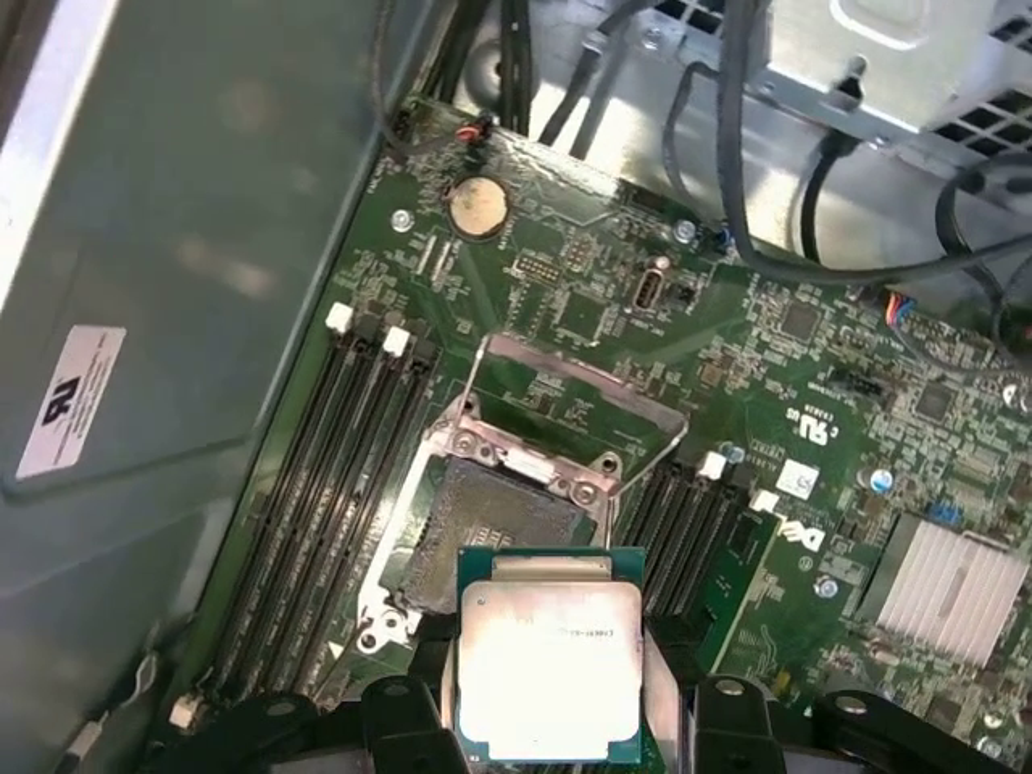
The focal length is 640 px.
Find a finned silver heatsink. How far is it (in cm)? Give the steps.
Pixel: (955, 589)
Endpoints: (882, 564), (1006, 616)
Size in the image = sqrt((1006 - 882)^2 + (616 - 564)^2) = 134 px
True size: about 4.8 cm
Distance from the camera = focal length * true size / size in the image = 640 * 4.8 / 134 = 22.9 cm
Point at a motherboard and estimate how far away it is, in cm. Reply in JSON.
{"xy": [832, 515], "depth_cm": 23.7}
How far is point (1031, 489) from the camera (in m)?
0.237
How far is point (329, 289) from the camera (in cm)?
23.2
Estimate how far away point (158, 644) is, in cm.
22.7
